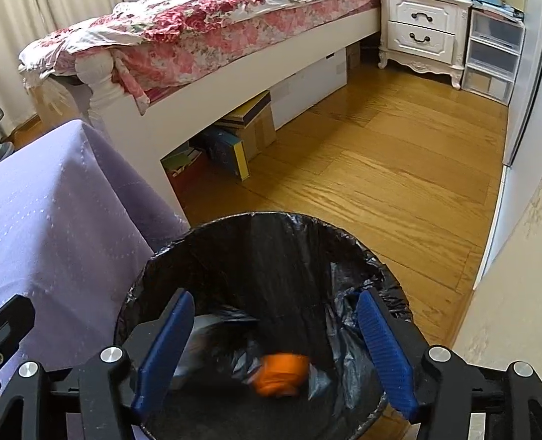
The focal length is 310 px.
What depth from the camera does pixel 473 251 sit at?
77.2 cm

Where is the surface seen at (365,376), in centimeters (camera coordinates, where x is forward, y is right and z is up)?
(23.2, 8.1, -13.6)

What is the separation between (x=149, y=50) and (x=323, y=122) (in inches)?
33.71

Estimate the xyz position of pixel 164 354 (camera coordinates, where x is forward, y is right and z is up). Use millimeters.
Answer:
(80, -31, -40)

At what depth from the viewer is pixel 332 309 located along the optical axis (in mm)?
305

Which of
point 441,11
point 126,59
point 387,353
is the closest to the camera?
point 387,353

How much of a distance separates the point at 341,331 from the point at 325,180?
820 mm

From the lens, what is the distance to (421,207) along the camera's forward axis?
36.01 inches

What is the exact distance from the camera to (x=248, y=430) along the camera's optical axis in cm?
22.8

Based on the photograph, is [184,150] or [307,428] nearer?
[307,428]

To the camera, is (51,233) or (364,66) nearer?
(51,233)

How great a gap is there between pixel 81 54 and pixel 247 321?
2.052 ft

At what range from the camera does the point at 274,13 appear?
2.953 ft

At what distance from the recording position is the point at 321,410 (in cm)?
23.2

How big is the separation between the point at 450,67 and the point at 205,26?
1.420 meters

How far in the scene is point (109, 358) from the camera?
68 millimetres

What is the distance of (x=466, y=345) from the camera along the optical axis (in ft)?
1.427

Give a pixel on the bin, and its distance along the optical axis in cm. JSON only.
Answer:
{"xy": [256, 225], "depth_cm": 34.5}
